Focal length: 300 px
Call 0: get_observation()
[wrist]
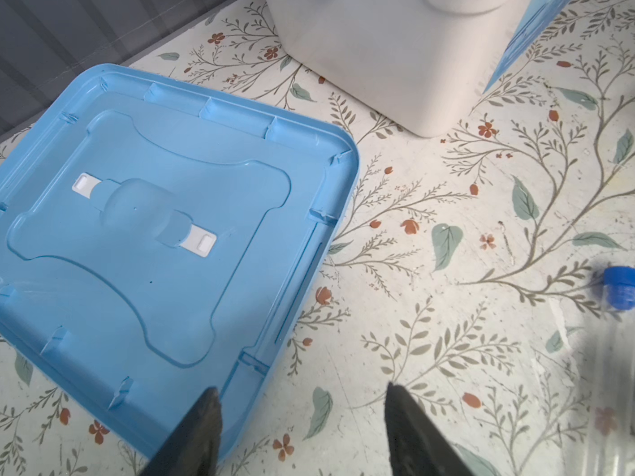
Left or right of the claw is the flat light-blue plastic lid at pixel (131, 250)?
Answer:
left
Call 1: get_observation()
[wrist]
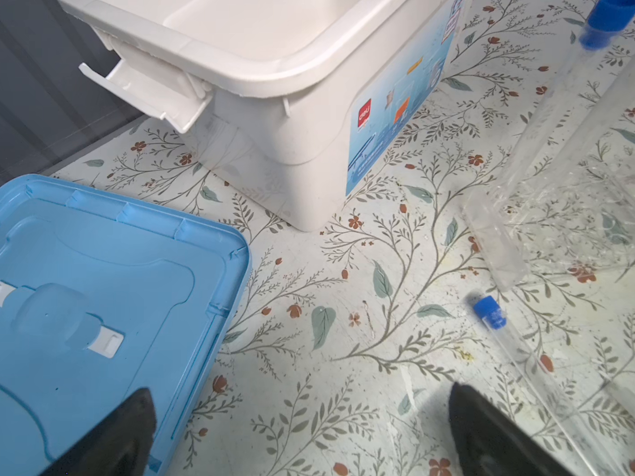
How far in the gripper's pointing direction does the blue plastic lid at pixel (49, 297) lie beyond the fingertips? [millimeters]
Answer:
169mm
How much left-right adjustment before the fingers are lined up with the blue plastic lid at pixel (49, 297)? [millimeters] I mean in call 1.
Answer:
235mm to the left
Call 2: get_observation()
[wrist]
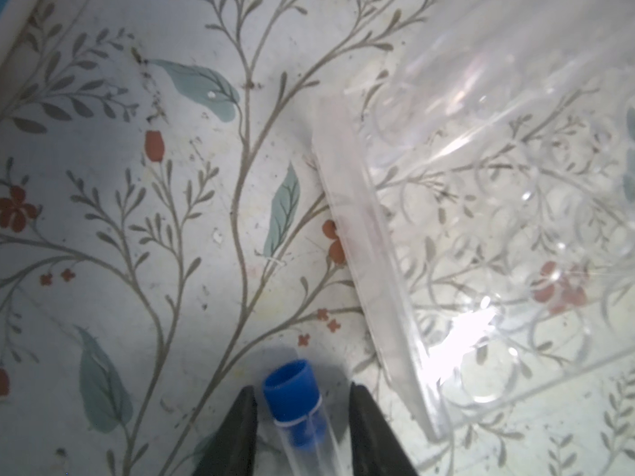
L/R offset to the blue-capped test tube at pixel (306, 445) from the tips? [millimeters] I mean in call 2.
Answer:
2mm to the right
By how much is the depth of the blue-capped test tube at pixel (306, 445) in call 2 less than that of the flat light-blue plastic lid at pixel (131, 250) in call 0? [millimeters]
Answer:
152mm
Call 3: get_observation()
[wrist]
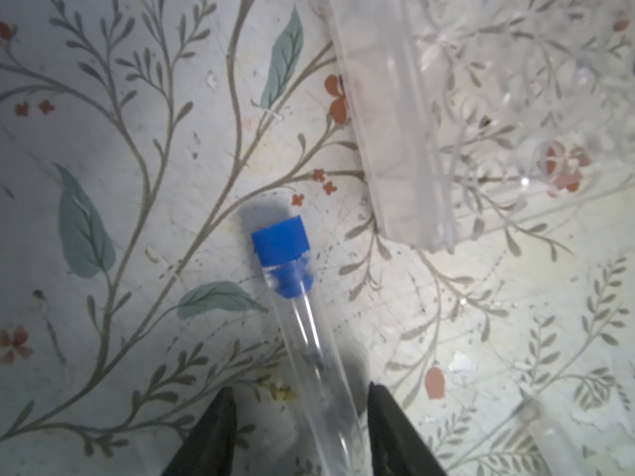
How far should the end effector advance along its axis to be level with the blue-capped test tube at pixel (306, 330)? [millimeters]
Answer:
13mm
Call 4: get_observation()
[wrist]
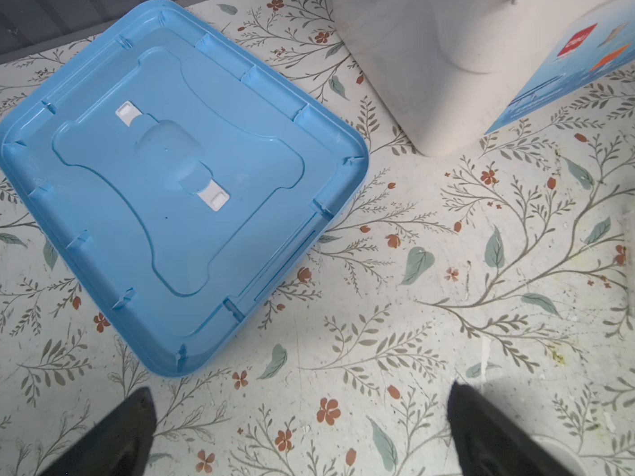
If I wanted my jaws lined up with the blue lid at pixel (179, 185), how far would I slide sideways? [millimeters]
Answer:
111mm to the left
